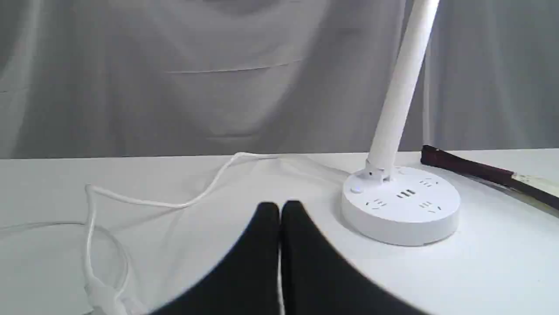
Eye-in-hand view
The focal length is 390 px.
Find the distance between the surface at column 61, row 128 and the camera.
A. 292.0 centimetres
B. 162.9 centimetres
B
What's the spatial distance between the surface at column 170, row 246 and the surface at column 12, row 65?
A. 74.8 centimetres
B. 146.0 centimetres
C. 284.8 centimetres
B
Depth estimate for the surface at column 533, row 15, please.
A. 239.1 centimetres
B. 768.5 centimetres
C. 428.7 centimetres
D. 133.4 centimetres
D
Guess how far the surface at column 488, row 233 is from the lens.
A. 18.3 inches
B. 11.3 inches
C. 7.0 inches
A
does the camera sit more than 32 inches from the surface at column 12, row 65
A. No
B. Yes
B
